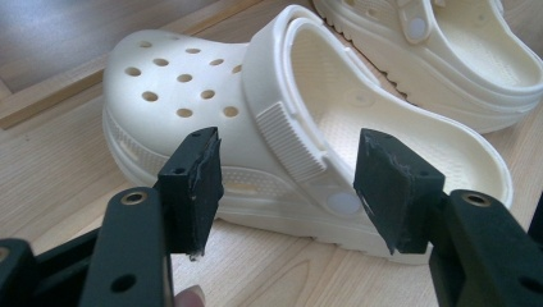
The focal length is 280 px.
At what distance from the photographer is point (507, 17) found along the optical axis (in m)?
0.361

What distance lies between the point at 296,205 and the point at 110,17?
286mm

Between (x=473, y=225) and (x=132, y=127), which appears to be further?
(x=132, y=127)

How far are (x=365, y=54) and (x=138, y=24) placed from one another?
0.778 feet

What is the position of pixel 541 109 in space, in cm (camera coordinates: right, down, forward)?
(26.1, -4.3, 26.7)

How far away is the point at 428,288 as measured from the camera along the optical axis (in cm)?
16.8

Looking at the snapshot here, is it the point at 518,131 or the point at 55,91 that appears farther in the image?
the point at 518,131

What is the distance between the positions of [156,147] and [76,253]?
0.094 m

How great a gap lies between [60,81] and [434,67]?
0.310m

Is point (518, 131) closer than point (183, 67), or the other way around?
point (183, 67)

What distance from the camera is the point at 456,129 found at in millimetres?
173

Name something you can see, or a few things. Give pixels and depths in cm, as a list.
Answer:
- strap hinge (345, 204): 13.6 cm

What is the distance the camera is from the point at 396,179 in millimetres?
83

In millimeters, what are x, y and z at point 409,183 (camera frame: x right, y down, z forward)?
(38, 8, 77)

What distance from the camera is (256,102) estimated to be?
0.430ft

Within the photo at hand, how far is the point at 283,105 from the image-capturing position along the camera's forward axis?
4.79 inches

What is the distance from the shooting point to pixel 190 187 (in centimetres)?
7.6

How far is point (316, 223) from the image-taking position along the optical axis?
16.1 centimetres
